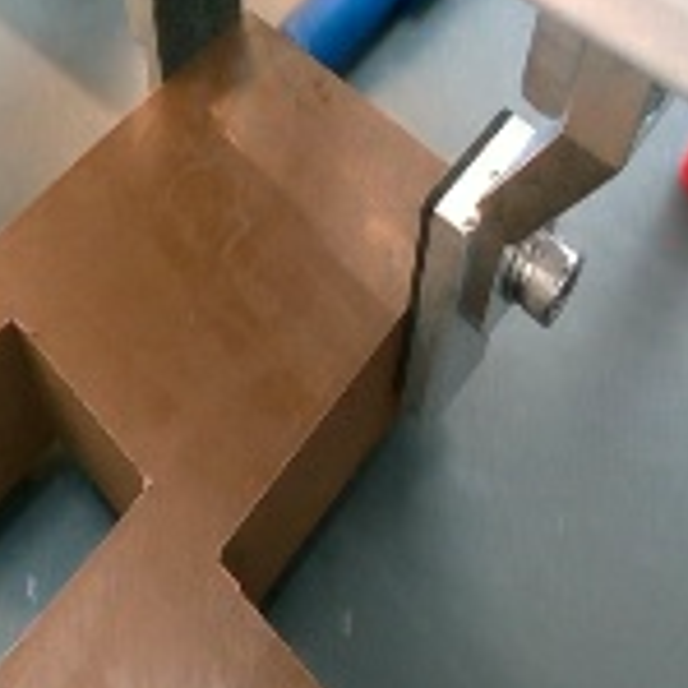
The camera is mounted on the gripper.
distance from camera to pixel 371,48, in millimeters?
209 mm
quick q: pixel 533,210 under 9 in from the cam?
yes
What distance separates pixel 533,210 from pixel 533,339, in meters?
0.061 m
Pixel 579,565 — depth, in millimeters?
146 mm
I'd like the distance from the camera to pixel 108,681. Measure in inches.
3.7 in
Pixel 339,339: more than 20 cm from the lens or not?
no
